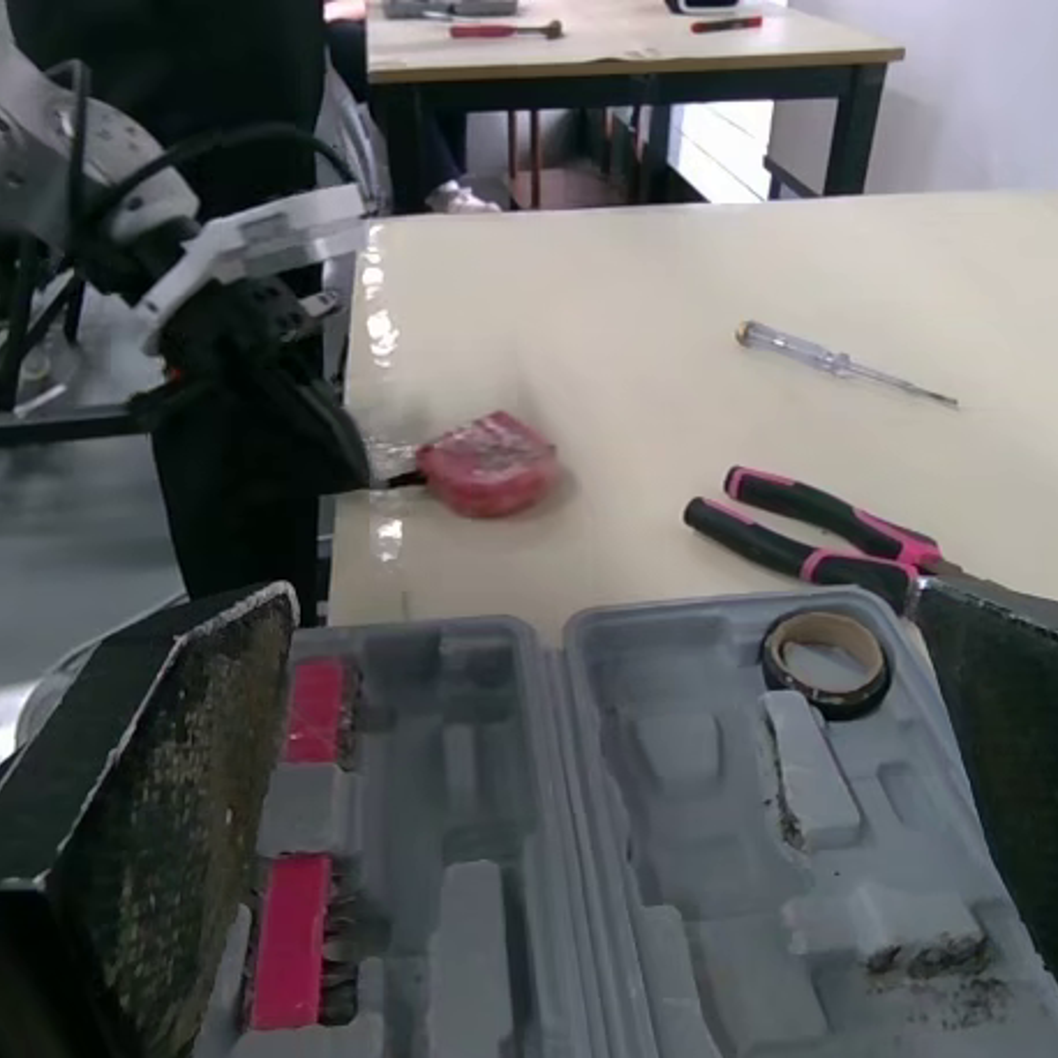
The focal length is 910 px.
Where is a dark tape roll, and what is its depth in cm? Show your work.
Pixel: (802, 629)
Endpoints: (769, 629), (884, 693)
Size in the image = sqrt((884 - 769)**2 + (693 - 629)**2) = 132 px
True size ~ 4.3 cm
Distance = focal length * true size / size in the image = 910 * 4.3 / 132 = 29.6 cm
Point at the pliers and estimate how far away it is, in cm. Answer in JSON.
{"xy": [899, 555], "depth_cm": 36.5}
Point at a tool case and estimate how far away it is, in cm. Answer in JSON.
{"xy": [601, 918], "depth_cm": 23.4}
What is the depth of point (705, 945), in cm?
22.8
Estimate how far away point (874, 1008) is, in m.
0.22
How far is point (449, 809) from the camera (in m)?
0.27
